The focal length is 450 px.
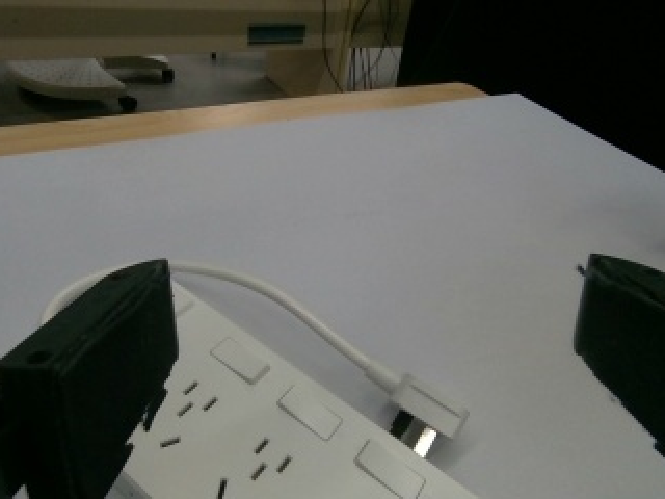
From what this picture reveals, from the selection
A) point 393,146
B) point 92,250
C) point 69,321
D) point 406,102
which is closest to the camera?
point 69,321

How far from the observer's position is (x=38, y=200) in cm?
33.2

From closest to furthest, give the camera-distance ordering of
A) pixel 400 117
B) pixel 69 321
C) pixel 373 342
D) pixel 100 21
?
pixel 69 321 → pixel 373 342 → pixel 400 117 → pixel 100 21

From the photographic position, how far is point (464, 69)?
1.293 m

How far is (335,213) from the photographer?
380 mm

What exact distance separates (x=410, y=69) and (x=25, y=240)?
1426 millimetres

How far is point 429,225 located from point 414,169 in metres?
0.094

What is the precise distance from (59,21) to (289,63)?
944 millimetres

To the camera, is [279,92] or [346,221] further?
[279,92]

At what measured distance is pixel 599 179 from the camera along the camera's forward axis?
50.8 cm

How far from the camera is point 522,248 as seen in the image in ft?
1.253

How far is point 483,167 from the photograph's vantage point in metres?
0.487

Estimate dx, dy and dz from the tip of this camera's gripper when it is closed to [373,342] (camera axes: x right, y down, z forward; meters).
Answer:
(0.016, 0.050, 0.167)

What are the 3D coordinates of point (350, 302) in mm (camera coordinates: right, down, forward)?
(12, 35, 303)

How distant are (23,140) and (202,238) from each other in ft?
0.782

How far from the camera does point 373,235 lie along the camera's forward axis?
363mm

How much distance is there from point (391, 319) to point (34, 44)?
53.03 inches

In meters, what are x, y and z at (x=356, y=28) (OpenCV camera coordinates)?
(0.087, -0.806, 1.637)

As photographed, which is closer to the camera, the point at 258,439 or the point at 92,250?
the point at 258,439

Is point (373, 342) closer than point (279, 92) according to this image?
Yes

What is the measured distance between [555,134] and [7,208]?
0.607m

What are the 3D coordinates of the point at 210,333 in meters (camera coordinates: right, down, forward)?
(-0.064, 0.044, 0.237)

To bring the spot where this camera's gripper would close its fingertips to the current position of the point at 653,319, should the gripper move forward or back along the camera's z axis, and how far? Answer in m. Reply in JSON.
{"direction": "back", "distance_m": 0.039}

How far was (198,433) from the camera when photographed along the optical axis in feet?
0.641

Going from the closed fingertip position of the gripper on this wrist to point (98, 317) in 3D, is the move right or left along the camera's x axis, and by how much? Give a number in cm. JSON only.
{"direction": "left", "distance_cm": 4.5}

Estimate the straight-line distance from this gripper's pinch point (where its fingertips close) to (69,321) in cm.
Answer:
6.6

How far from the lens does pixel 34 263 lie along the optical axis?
0.937ft
